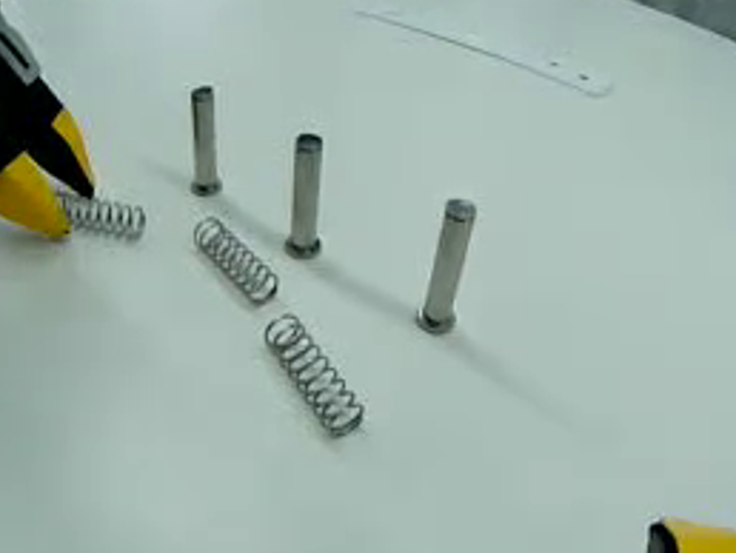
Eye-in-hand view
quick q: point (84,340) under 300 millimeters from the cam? Yes.
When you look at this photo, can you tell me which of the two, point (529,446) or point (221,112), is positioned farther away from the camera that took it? Point (221,112).
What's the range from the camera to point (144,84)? 436 millimeters.
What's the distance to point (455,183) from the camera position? 357 millimeters.
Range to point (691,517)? 194 millimeters.
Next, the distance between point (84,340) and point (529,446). 183 millimeters.
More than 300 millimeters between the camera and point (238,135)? Yes.
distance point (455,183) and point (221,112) 173 millimeters.
